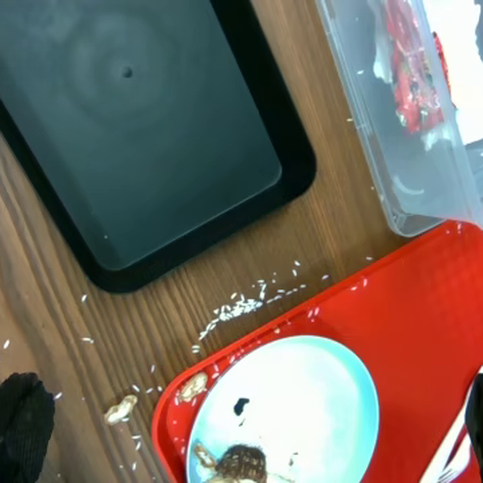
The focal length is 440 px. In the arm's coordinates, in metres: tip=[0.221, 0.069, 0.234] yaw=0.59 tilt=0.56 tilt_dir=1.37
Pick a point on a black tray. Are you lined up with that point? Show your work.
Black tray: pixel (134, 94)
Where the gripper would land: (119, 263)
Gap right in the picture ≈ 0.012 m
Gap up in the picture ≈ 0.123 m
Picture right, in the arm's axes = (cos(yaw), sin(yaw)) = (cos(0.59), sin(0.59)) = (0.831, 0.556)
Picture up, in the arm's axes = (-sin(yaw), cos(yaw)) = (-0.556, 0.831)
Move = gap right × picture right + gap up × picture up = 0.012 × (0.831, 0.556) + 0.123 × (-0.556, 0.831) = (-0.058, 0.109) m
Goal = tip + move = (0.221, 0.069) + (-0.058, 0.109) = (0.163, 0.178) m
Length of the move = √((-0.058)² + 0.109²) = 0.123 m
Lined up (within 0.02 m)? 0.123 ≥ 0.02, so no
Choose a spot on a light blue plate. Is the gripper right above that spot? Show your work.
Light blue plate: pixel (307, 420)
Where the gripper would land: (119, 263)
Gap right in the picture ≈ 0.161 m
Gap up in the picture ≈ -0.148 m
Picture right, in the arm's axes = (cos(yaw), sin(yaw)) = (cos(0.59), sin(0.59)) = (0.831, 0.556)
Picture up, in the arm's axes = (-sin(yaw), cos(yaw)) = (-0.556, 0.831)
Move = gap right × picture right + gap up × picture up = 0.161 × (0.831, 0.556) + (-0.148) × (-0.556, 0.831) = (0.216, -0.033) m
Goal = tip + move = (0.221, 0.069) + (0.216, -0.033) = (0.437, 0.036) m
Length of the move = √(0.216² + (-0.033)²) = 0.219 m
Lined up (within 0.02 m)? 0.219 ≥ 0.02, so no
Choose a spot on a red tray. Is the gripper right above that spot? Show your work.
Red tray: pixel (424, 314)
Where the gripper would land: (119, 263)
Gap right in the picture ≈ 0.300 m
Gap up in the picture ≈ -0.065 m
Picture right, in the arm's axes = (cos(yaw), sin(yaw)) = (cos(0.59), sin(0.59)) = (0.831, 0.556)
Picture up, in the arm's axes = (-sin(yaw), cos(yaw)) = (-0.556, 0.831)
Move = gap right × picture right + gap up × picture up = 0.300 × (0.831, 0.556) + (-0.065) × (-0.556, 0.831) = (0.285, 0.113) m
Goal = tip + move = (0.221, 0.069) + (0.285, 0.113) = (0.506, 0.182) m
Length of the move = √(0.285² + 0.113²) = 0.307 m
Lined up (within 0.02 m)? 0.307 ≥ 0.02, so no
